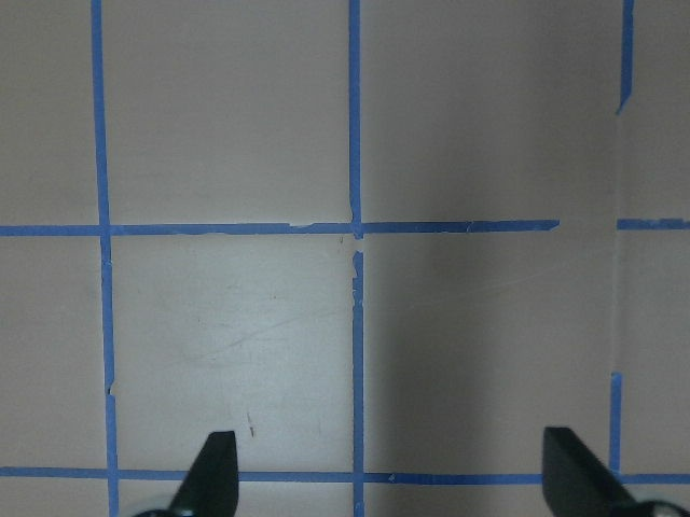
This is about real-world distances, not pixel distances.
<question>Point column 194, row 425 is how far from point column 83, row 60? Round it. Answer in a sentence.</question>
<answer>The estimated distance from point column 194, row 425 to point column 83, row 60 is 36 cm.</answer>
<question>point column 52, row 31 further than 70 cm from cam
Yes or no?</question>
<answer>No</answer>
<question>distance camera point column 83, row 60
Round it. Answer in a sentence.</question>
<answer>From the lens, point column 83, row 60 is about 46 cm away.</answer>
<question>Estimate the distance from the camera to point column 538, row 476. Round it. Answer in a sentence.</question>
<answer>The picture puts point column 538, row 476 at a depth of 47 cm.</answer>
<question>Using depth, how far is point column 51, row 257 from point column 52, row 31? Round it. Answer in a sentence.</question>
<answer>The distance separating point column 51, row 257 and point column 52, row 31 is roughly 21 cm.</answer>
<question>What's the camera's distance to point column 481, row 39? Round it. Answer in a sentence.</question>
<answer>From the viewpoint of this photo, point column 481, row 39 is 45 cm away.</answer>
